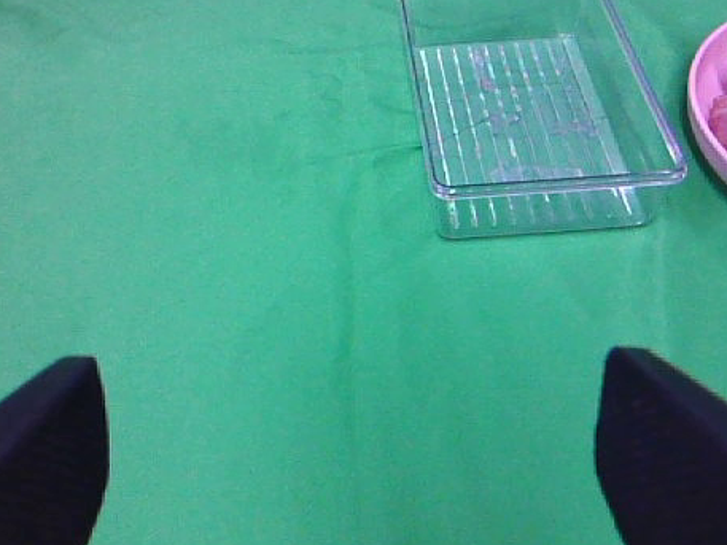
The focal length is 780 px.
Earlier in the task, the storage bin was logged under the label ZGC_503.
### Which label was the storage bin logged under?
ZGC_503

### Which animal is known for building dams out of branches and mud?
The beaver

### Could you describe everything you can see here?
A clear plastic container with a ridged bottom sits on a green cloth that has a few creases. Part of something pink and rounded shows at the right edge. Two dark, blurry shapes, likely the gripper's fingers, poke in at the lower left and lower right.

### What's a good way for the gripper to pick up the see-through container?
Grip one of its upright walls gently at the rim and lift it slowly so the plastic doesn't crack.

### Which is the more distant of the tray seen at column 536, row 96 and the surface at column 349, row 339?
the tray seen at column 536, row 96

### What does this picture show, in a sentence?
It shows a robot gripper's view of a cloth-covered surface with a transparent plastic container on it and a pink object partly in view at the side.

